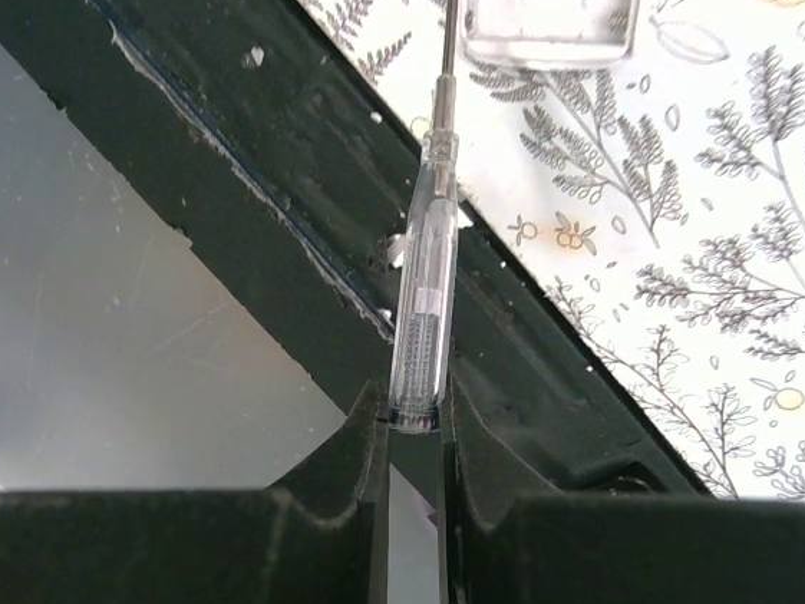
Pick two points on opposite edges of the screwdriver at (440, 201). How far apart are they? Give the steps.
Actual span ≈ 1.1 cm
Edges: (413, 198), (457, 203)
Span in the image = √((457 - 413)² + (203 - 198)²) = 44 px
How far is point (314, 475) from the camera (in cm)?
8.4
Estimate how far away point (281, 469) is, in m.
0.32
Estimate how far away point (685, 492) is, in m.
0.23
